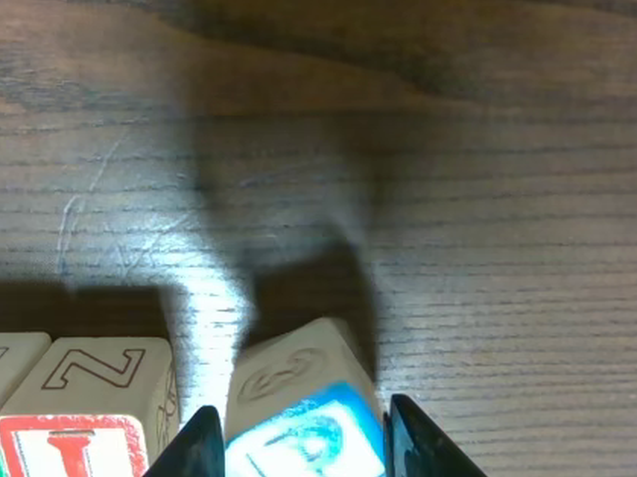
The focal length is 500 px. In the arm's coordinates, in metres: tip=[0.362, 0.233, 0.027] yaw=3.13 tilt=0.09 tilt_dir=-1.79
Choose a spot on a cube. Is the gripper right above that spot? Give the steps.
Cube: pixel (303, 406)
Spot straight below the gripper: (292, 434)
Gap right in the picture ≈ 0.002 m
Gap up in the picture ≈ 0.006 m
Picture right, in the arm's axes = (cos(yaw), sin(yaw)) = (cos(3.13), sin(3.13)) = (-1.000, 0.012)
Picture up, in the arm's axes = (-sin(yaw), cos(yaw)) = (-0.012, -1.000)
Move = gap right × picture right + gap up × picture up = 0.002 × (-1.000, 0.012) + 0.006 × (-0.012, -1.000) = (-0.002, -0.006) m
Goal = tip + move = (0.362, 0.233) + (-0.002, -0.006) = (0.360, 0.227) m
Length of the move = √((-0.002)² + (-0.006)²) = 0.006 m
Lined up (within 0.02 m)? 0.006 < 0.02, so yes
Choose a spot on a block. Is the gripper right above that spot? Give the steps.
Block: pixel (90, 413)
Spot straight below the gripper: (292, 434)
Gap right in the picture ≈ -0.040 m
Gap up in the picture ≈ 0.004 m
Picture right, in the arm's axes = (cos(yaw), sin(yaw)) = (cos(3.13), sin(3.13)) = (-1.000, 0.012)
Picture up, in the arm's axes = (-sin(yaw), cos(yaw)) = (-0.012, -1.000)
Move = gap right × picture right + gap up × picture up = -0.040 × (-1.000, 0.012) + 0.004 × (-0.012, -1.000) = (0.040, -0.004) m
Goal = tip + move = (0.362, 0.233) + (0.040, -0.004) = (0.402, 0.229) m
Length of the move = √(0.040² + (-0.004)²) = 0.040 m
Lined up (within 0.02 m)? 0.040 ≥ 0.02, so no
